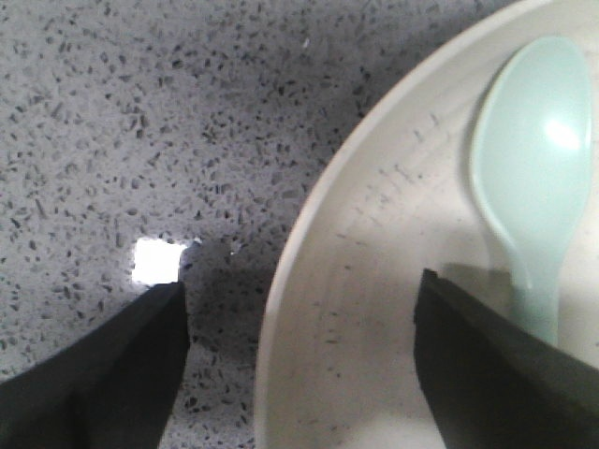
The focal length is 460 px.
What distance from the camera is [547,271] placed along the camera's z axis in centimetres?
12.3

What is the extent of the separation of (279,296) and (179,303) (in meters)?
0.02

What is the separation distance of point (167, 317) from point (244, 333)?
0.114 ft

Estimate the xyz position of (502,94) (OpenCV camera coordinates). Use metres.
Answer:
(0.050, -0.027, 0.114)

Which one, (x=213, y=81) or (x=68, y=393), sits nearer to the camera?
(x=68, y=393)

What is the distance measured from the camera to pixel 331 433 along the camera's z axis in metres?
0.13

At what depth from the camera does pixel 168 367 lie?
10.1 cm

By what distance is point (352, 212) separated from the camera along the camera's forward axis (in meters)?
0.12

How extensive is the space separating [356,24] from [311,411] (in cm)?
10.6

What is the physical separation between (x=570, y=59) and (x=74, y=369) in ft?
0.41

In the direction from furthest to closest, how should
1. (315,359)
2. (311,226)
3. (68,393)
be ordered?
(315,359), (311,226), (68,393)

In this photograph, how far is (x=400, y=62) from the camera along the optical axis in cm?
12.8

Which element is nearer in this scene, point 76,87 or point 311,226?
point 311,226

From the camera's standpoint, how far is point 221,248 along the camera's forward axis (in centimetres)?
13.0

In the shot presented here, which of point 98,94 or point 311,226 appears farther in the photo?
point 98,94

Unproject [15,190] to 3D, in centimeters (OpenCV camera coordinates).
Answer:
(-8.0, -0.4, 13.0)

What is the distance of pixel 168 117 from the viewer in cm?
12.9

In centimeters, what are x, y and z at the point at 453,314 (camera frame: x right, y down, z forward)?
(3.2, 2.3, 9.7)

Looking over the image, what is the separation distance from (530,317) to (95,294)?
120 mm

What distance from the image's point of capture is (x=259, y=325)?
13.1 centimetres

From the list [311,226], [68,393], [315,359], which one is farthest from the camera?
[315,359]

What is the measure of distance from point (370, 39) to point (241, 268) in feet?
0.24

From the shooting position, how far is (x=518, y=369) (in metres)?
0.07
